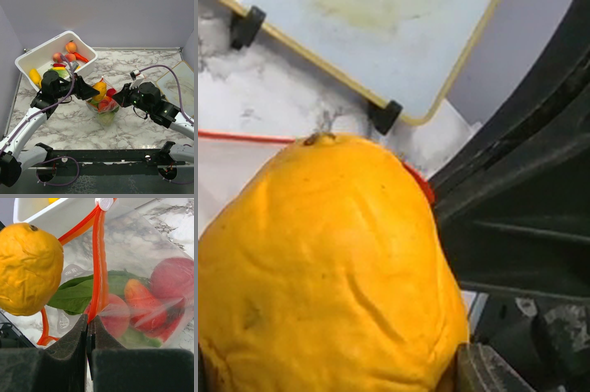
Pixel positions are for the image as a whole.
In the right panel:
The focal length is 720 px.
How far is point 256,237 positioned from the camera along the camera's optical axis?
0.422 ft

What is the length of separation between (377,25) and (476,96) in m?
0.231

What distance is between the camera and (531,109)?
227 millimetres

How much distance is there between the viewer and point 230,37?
0.602 m

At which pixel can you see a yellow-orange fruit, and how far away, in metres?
(331,336), 0.125 metres

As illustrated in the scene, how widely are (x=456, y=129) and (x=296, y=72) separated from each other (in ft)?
0.683

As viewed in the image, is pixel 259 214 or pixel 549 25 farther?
pixel 549 25

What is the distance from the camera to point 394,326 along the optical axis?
0.421 ft

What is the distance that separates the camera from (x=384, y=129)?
25.89 inches

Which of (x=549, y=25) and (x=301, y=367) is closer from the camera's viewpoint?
(x=301, y=367)

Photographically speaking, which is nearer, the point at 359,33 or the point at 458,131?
the point at 359,33

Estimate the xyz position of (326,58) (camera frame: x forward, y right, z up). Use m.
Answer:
(0.625, -0.059, 0.116)

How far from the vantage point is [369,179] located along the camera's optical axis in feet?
0.453

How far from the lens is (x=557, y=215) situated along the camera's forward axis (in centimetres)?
23.1

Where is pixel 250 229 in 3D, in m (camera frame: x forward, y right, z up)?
(0.130, -0.026, -0.006)

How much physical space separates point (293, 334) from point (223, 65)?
48.9cm

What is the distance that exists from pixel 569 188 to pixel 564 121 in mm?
22

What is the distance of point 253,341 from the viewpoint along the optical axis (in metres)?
0.126
